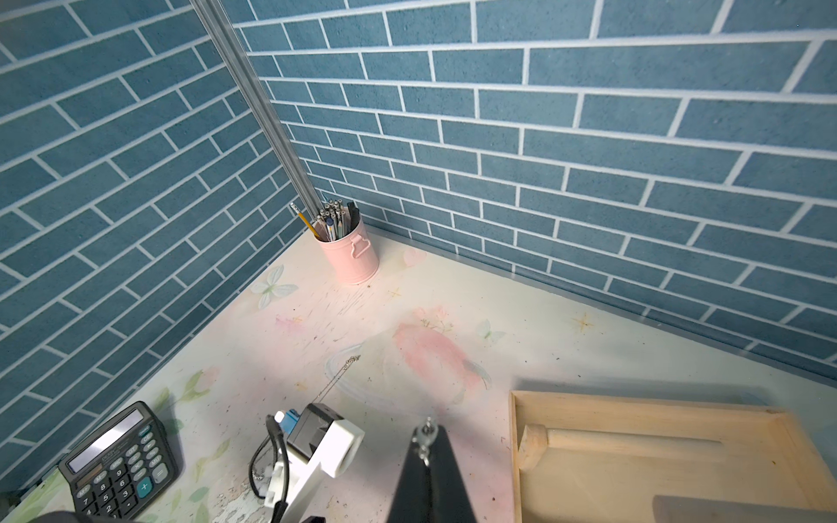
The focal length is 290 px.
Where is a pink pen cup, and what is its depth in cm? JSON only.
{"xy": [350, 253], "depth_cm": 55.0}
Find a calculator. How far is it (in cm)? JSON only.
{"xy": [120, 469], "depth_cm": 43.3}
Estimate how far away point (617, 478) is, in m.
0.348
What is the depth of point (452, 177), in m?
0.494
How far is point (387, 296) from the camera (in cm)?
57.9
